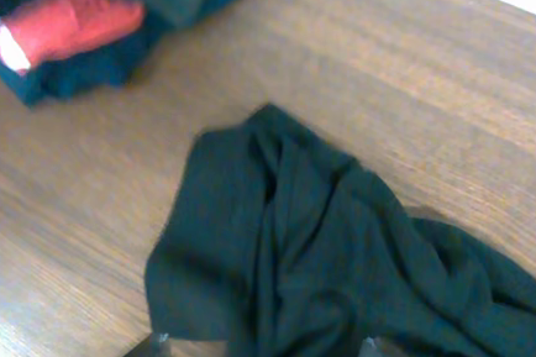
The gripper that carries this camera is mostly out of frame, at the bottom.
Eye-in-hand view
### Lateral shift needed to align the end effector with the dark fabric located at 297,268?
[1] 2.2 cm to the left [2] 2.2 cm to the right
2

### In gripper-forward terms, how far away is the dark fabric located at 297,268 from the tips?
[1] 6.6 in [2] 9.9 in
1

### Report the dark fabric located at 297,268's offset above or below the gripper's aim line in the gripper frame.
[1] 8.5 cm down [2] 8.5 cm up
1

